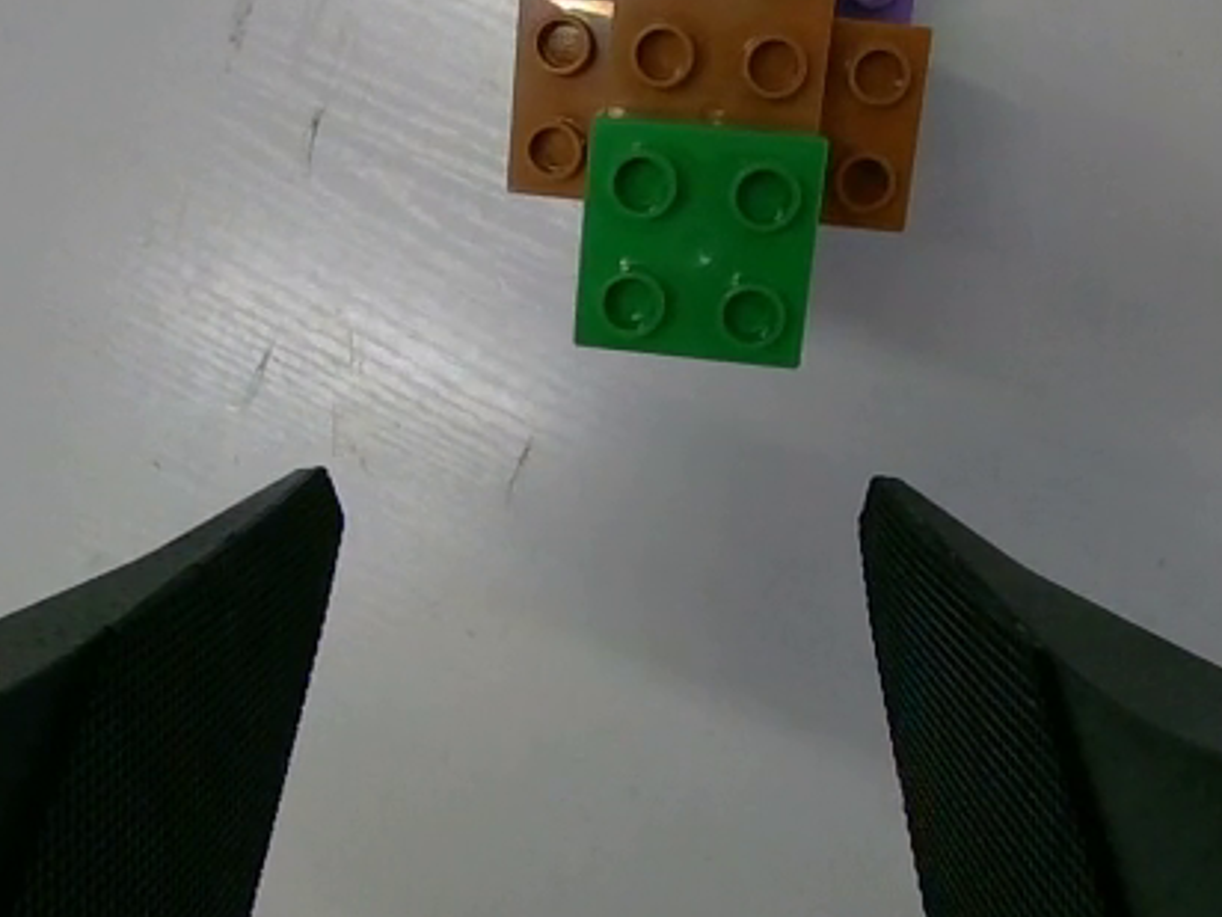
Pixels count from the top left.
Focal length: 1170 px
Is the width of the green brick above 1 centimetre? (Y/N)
Y

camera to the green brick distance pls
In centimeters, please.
Close to 15.6 centimetres.

